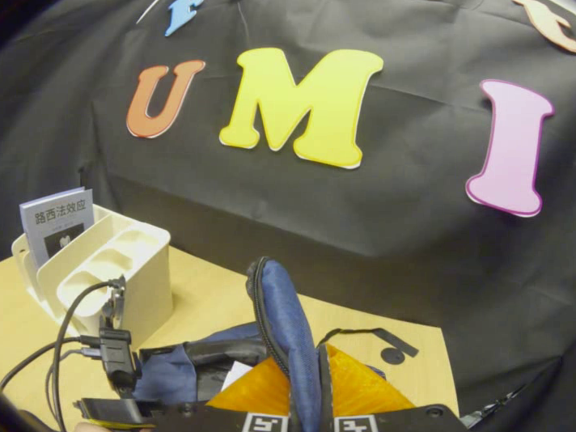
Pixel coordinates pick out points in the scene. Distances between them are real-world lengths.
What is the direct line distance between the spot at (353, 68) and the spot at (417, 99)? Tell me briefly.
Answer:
I get 15.3 cm.
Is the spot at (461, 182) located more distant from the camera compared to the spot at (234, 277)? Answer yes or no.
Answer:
no
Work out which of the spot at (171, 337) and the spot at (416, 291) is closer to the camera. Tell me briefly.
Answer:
The spot at (171, 337) is closer.
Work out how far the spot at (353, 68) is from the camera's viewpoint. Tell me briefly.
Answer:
Somewhere near 46.7 cm.
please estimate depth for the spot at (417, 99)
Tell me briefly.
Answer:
Roughly 42.1 cm from the viewpoint.
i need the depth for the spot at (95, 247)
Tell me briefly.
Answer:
Around 43.7 cm.
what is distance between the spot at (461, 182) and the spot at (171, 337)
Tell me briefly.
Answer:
~61.6 cm
